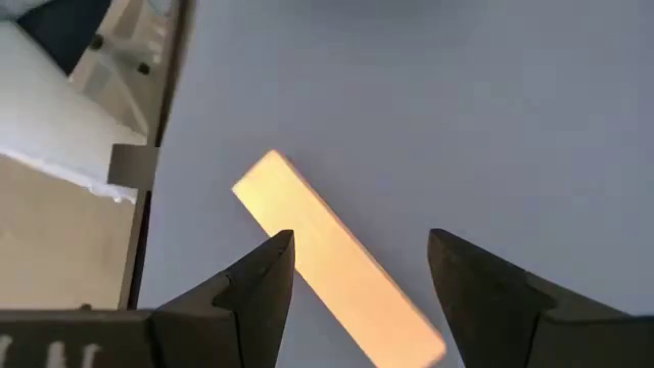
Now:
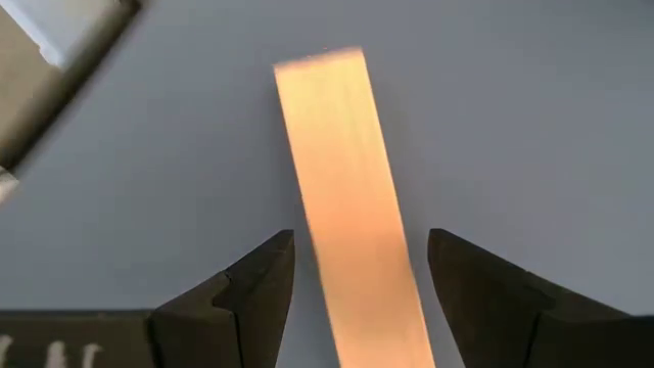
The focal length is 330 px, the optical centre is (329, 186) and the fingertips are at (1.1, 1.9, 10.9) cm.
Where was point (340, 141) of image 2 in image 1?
[297, 218]
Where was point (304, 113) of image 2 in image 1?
[263, 208]
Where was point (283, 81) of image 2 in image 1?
[240, 193]
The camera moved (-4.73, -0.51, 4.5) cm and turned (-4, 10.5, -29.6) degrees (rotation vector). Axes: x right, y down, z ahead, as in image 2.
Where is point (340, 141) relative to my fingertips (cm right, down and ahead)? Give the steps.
Match in image 1: (297, 218)
Lens distortion: small
Corrected for the turn = (297, 218) rotated by (4, -10.5, 29.6) degrees = (231, 160)
Shift in x = 231 - 340 = -109 px
Pixels from centre = 231 - 329 = -98 px
Depth = (focal length × move right - pixels from centre × move ahead) / shift = (330 × (-4.73) - (-98) × 4.5) / (-109) = (-1560.9 - (-441)) / (-109) = -1119.9 / (-109) = 10.3 cm
Right of the camera = (x - centre x) × depth / focal length = (340 - 329) × 10.3 / 330 = 0.3 cm
Down from the camera = (y - centre y) × depth / focal length = (141 - 186) × 10.3 / 330 = -1.4 cm
Offset = (right, down, depth) - fingertips = (0.3, -1.4, 10.3) - (1.1, 1.9, 10.9) = (-0.8, -3.3, -0.6) cm
Between the fingers? no
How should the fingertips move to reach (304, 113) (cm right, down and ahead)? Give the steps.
Match in image 1: (263, 208)
Lens distortion: small
Corrected for the turn = (263, 208) rotated by (4, -10.5, 29.6) degrees = (203, 133)
Shift in x = 203 - 304 = -101 px
Pixels from centre = 203 - 329 = -126 px
Depth = (focal length × move right - pixels from centre × move ahead) / shift = (330 × (-4.73) - (-126) × 4.5) / (-101) = (-1560.9 - (-567)) / (-101) = -993.9 / (-101) = 9.8 cm
Right of the camera = (x - centre x) × depth / focal length = (304 - 329) × 9.8 / 330 = -0.7 cm
Down from the camera = (y - centre y) × depth / focal length = (113 - 186) × 9.8 / 330 = -2.2 cm
Offset = (right, down, depth) - fingertips = (-0.7, -2.2, 9.8) - (1.1, 1.9, 10.9) = (-1.8, -4.1, -1.1) cm
Between the fingers? no
